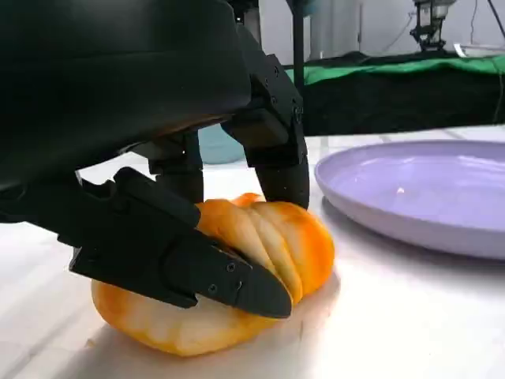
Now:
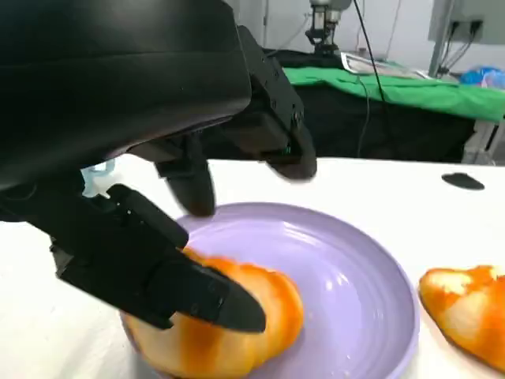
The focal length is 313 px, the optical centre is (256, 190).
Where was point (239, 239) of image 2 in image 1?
[403, 171]
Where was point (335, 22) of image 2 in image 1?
[442, 18]
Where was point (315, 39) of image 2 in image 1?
[421, 37]
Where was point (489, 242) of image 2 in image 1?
out of view
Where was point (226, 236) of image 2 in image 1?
[388, 169]
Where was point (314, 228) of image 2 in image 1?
[486, 158]
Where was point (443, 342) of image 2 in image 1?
out of view
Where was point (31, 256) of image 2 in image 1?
[214, 189]
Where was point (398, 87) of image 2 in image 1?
out of view
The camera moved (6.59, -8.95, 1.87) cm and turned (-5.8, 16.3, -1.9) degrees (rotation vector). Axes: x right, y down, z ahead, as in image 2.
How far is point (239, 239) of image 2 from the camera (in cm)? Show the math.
In image 1: (403, 171)
Lens distortion: small
Corrected for the turn = (403, 171) rotated by (5.8, -16.3, 1.9) degrees = (307, 145)
Disparity in y = 145 - 239 = -94 px
Pixels from centre = 145 - 190 = -45 px
Depth = (focal length * move down - pixels from centre * move ahead) / disparity = (313 * (-8.95) - (-45) * 1.87) / (-94) = (-2801.35 - (-84.15)) / (-94) = -2717.2 / (-94) = 28.9 cm
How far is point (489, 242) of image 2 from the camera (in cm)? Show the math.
In image 1: out of view, so can't triangulate
Depth by eye ≈ 32.2 cm
